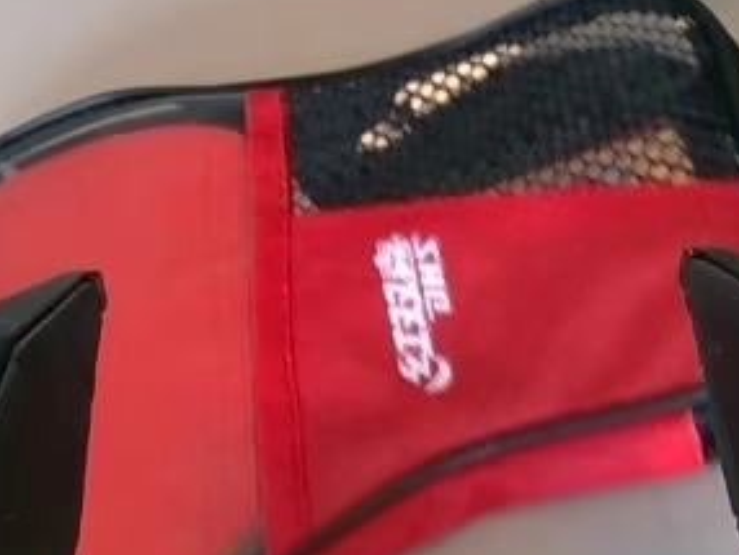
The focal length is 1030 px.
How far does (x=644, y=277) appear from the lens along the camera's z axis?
218mm

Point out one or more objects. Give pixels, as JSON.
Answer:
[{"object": "small white logo", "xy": [412, 318]}]

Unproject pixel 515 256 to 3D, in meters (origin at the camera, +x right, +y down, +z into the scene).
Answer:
(0.032, -0.005, 0.226)

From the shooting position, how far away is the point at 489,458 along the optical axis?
0.698 ft

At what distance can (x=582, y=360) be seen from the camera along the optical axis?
21.4cm

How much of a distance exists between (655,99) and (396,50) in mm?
96

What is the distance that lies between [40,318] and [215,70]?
0.234 meters

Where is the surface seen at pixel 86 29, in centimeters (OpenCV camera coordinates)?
(-10.3, -9.0, 36.4)

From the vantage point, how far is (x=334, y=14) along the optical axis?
0.328 metres

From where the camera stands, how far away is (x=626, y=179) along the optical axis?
22.9 centimetres

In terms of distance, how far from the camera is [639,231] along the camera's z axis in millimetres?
222

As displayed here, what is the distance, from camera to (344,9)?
1.074ft

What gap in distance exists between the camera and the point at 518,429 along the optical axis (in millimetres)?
212

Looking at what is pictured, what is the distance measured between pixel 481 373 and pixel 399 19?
0.142 m

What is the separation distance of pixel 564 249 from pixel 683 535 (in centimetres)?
6.3
